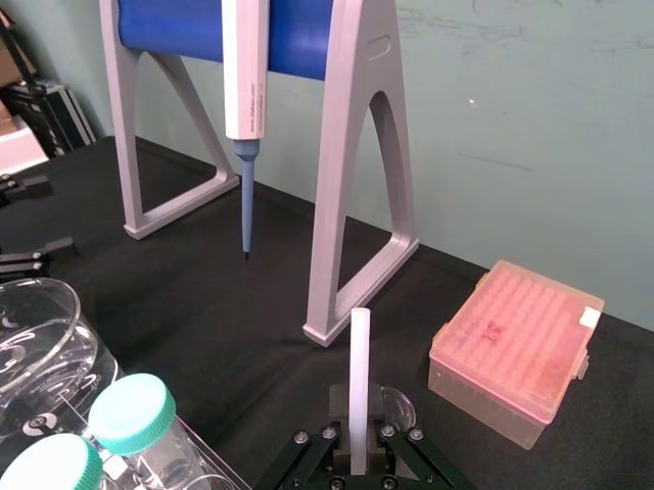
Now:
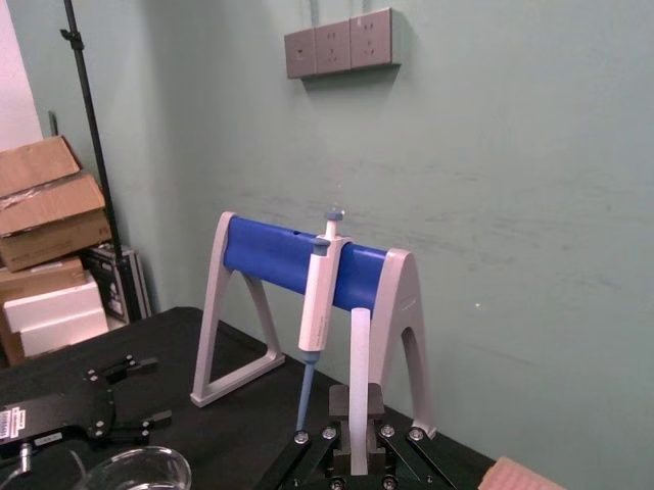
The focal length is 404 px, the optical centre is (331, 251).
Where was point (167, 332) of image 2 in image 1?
[97, 164]
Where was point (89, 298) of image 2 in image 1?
[27, 147]
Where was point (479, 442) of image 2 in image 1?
[464, 260]
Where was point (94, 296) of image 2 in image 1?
[32, 144]
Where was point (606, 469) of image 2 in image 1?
[595, 273]
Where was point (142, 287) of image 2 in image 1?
[87, 131]
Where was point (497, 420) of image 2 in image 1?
[484, 235]
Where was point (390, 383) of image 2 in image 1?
[369, 207]
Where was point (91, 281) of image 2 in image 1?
[24, 127]
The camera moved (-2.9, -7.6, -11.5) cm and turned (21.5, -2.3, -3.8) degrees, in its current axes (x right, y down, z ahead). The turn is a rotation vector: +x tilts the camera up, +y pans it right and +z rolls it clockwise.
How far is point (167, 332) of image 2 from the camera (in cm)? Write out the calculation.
Match in image 1: (97, 164)
Lens distortion: small
Without the rotation = (97, 164) rotated by (-21.5, 2.3, 3.8) degrees = (123, 303)
Shift in x = 123 - 167 = -44 px
Pixels from centre = 123 - 331 = -208 px
Depth = (focal length × move right - pixels from centre × move ahead) / shift = (404 × (-2.9) - (-208) × (-11.5)) / (-44) = (-1171.6 - 2392) / (-44) = -3563.6 / (-44) = 81.0 cm
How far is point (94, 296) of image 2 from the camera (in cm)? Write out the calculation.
Match in image 1: (32, 144)
Lens distortion: small
Without the rotation = (32, 144) rotated by (-21.5, 2.3, 3.8) degrees = (68, 281)
Shift in x = 68 - 94 = -26 px
Pixels from centre = 68 - 331 = -263 px
Depth = (focal length × move right - pixels from centre × move ahead) / shift = (404 × (-2.9) - (-263) × (-11.5)) / (-26) = (-1171.6 - 3024.5) / (-26) = -4196.1 / (-26) = 161.4 cm
